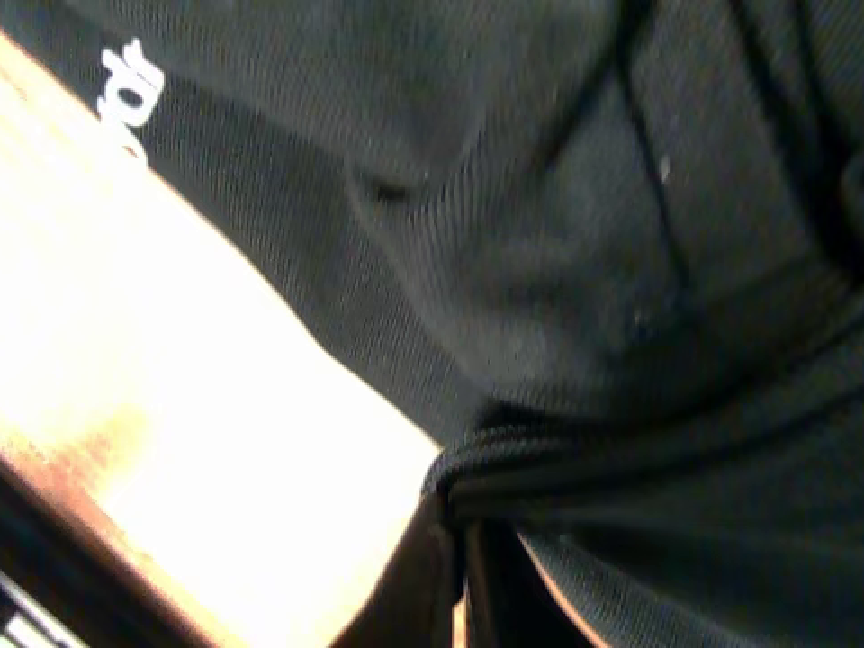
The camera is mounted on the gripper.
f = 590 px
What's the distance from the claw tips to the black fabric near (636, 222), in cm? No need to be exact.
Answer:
Roughly 6 centimeters.
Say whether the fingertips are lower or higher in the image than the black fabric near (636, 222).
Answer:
Lower.
